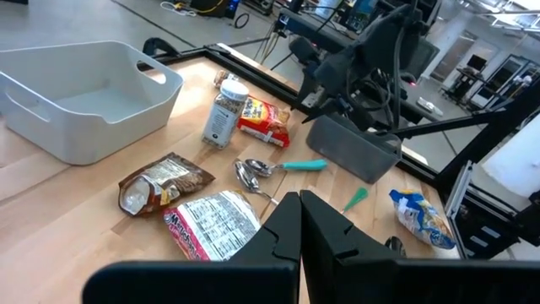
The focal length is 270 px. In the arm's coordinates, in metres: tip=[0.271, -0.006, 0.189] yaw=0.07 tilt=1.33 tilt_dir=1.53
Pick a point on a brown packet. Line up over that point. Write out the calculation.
Brown packet: pixel (171, 177)
Spot straight below the gripper: below the image
Offset right in the image ~ -0.069 m
Offset up in the image ~ 0.196 m
Image right, in the arm's axes = (cos(yaw), sin(yaw)) = (cos(0.07), sin(0.07)) = (0.998, 0.070)
Image up, in the arm's axes = (-sin(yaw), cos(yaw)) = (-0.070, 0.998)
Move = offset right * image right + offset up * image up = -0.069 * (0.998, 0.070) + 0.196 * (-0.070, 0.998) = (-0.083, 0.191) m
Target = tip + move = (0.271, -0.006) + (-0.083, 0.191) = (0.188, 0.185) m
Distance to move = sqrt((-0.083)**2 + 0.191**2) = 0.208 m
Lined up before the move (within 0.02 m)? 0.208 >= 0.02, so no
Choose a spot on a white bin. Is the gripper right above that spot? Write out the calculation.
White bin: pixel (83, 105)
Spot straight below the gripper: below the image
Offset right in the image ~ -0.231 m
Offset up in the image ~ 0.295 m
Image right, in the arm's axes = (cos(yaw), sin(yaw)) = (cos(0.07), sin(0.07)) = (0.998, 0.070)
Image up, in the arm's axes = (-sin(yaw), cos(yaw)) = (-0.070, 0.998)
Move = offset right * image right + offset up * image up = -0.231 * (0.998, 0.070) + 0.295 * (-0.070, 0.998) = (-0.251, 0.278) m
Target = tip + move = (0.271, -0.006) + (-0.251, 0.278) = (0.020, 0.272) m
Distance to move = sqrt((-0.251)**2 + 0.278**2) = 0.375 m
Lined up (within 0.02 m)? 0.375 >= 0.02, so no
